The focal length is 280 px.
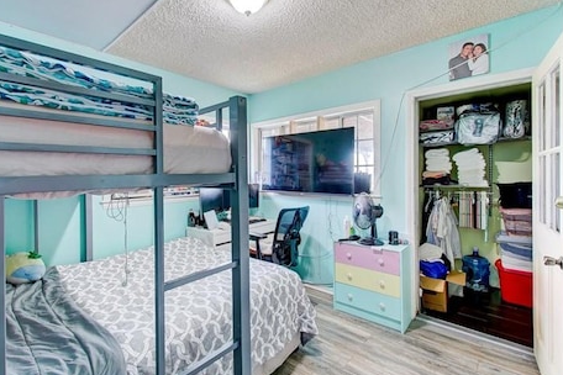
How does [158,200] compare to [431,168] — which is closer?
[158,200]

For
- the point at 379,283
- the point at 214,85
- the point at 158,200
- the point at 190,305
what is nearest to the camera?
the point at 158,200

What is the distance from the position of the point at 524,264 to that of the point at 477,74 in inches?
70.1

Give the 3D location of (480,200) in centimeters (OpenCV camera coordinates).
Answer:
(201, 12, 299)

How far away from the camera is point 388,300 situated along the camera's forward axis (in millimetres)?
2499

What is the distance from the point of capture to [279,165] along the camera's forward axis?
3.65 metres

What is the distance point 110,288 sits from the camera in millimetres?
1733

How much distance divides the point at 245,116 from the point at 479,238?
123 inches

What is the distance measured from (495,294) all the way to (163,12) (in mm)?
4128

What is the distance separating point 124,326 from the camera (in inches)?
51.1

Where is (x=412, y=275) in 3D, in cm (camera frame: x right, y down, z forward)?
(120, 81, 269)

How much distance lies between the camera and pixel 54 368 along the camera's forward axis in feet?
3.28

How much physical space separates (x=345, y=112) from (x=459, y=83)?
1.08 metres

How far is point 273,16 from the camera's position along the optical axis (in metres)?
2.08

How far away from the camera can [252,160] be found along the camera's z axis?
4.05 metres

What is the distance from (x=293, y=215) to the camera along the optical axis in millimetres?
3110

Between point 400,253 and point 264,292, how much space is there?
4.23 feet

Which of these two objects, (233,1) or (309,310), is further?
(309,310)

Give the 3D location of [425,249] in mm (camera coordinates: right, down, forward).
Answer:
(1499, 654, 3083)

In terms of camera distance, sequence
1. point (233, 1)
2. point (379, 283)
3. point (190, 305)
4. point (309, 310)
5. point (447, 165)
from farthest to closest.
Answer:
point (447, 165)
point (379, 283)
point (309, 310)
point (233, 1)
point (190, 305)

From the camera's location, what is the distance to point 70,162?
77cm

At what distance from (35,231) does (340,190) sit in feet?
9.43

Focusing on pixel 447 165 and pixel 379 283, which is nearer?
pixel 379 283
